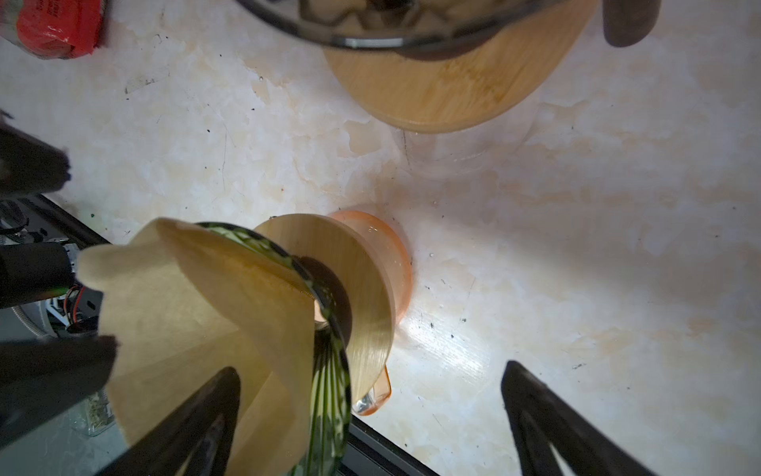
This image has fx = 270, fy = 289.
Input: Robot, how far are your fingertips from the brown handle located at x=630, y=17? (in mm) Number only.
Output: 197
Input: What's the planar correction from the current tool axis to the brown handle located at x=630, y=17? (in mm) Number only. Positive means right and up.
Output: [129, 114]
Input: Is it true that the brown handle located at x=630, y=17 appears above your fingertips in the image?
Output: yes
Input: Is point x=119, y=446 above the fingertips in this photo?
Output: no
